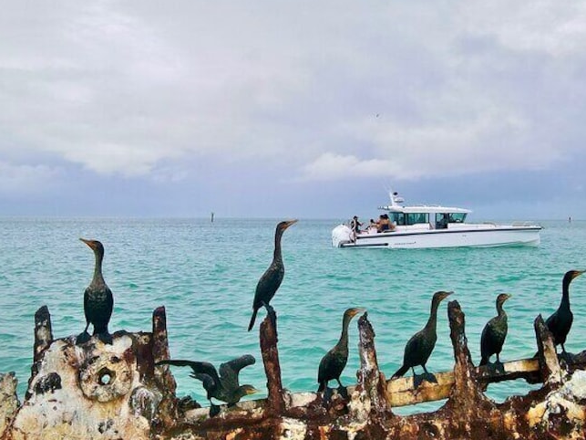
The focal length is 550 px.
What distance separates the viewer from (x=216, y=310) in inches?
726

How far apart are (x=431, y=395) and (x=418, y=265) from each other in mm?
30091

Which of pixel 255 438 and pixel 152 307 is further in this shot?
pixel 152 307

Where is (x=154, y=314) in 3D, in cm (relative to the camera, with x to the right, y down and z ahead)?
(-100, 69, 407)

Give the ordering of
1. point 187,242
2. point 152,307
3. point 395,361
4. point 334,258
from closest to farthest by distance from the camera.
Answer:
1. point 395,361
2. point 152,307
3. point 334,258
4. point 187,242

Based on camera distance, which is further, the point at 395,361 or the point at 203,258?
the point at 203,258

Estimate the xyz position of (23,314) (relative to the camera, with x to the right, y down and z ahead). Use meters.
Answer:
(-8.51, 2.99, 17.98)

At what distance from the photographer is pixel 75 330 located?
1485 centimetres

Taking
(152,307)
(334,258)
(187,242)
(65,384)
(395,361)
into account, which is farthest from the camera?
(187,242)

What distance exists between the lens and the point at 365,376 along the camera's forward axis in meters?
3.92

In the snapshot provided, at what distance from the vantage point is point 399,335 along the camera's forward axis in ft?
48.5

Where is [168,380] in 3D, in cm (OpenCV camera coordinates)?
(-87, 113, 394)

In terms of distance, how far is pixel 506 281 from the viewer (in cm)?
2575

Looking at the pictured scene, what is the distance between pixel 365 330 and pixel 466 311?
15.0m

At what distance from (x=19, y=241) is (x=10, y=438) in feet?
242

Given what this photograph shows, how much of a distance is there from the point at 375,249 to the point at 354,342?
31.1 m

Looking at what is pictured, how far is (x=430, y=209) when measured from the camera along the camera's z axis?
1511 inches

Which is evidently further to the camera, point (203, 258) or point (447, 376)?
point (203, 258)

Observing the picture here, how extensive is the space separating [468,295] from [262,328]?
1963 centimetres

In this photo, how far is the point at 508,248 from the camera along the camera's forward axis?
44880mm

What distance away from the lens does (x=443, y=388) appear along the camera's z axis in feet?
13.5

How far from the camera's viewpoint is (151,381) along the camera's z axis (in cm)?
389

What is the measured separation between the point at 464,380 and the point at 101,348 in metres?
2.63
